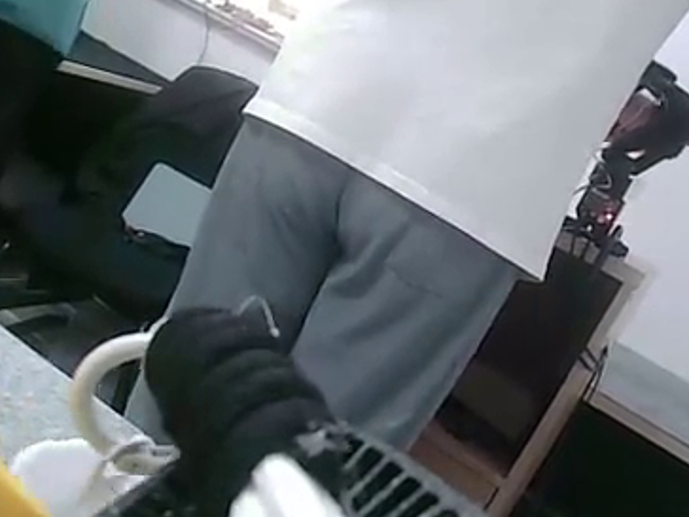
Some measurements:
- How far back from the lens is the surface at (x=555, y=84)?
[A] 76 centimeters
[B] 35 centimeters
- A
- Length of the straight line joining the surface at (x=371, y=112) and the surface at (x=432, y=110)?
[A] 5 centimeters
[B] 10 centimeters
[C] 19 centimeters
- A
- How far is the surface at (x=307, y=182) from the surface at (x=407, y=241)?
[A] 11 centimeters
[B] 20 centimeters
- A
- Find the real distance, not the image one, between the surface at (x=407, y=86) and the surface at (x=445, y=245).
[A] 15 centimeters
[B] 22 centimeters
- A
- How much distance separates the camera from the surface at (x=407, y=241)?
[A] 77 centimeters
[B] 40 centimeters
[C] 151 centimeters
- A
